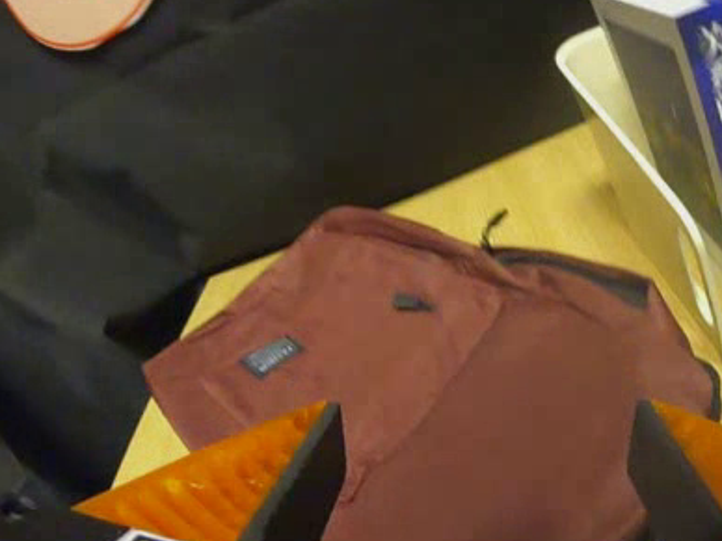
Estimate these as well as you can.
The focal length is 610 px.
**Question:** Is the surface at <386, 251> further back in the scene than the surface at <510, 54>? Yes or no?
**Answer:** no

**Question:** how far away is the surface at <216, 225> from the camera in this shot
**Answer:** 0.801 meters

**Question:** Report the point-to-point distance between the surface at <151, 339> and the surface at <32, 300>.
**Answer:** 0.181 meters

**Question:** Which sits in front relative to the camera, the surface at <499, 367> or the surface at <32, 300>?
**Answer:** the surface at <499, 367>

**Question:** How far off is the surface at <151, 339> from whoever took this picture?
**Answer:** 0.812 meters

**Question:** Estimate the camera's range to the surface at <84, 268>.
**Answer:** 0.773 meters

